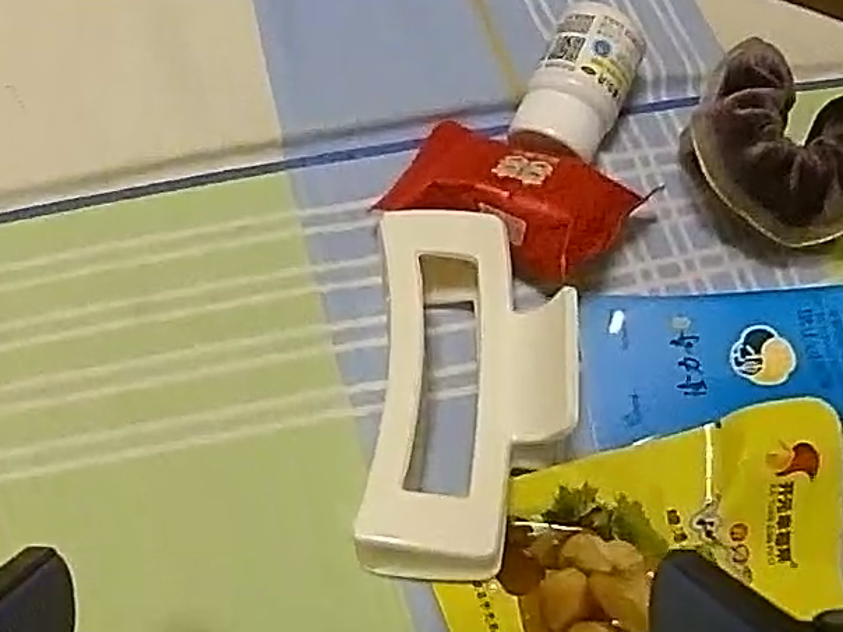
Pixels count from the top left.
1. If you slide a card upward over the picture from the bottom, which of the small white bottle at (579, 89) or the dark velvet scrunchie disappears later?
The small white bottle.
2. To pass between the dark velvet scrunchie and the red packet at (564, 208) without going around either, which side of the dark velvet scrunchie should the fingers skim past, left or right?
Left.
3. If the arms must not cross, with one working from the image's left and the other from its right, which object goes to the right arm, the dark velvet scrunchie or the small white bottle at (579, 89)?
The dark velvet scrunchie.
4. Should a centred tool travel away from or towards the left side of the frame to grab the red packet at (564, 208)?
Away from.
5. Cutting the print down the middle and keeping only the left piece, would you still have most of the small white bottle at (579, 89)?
No.
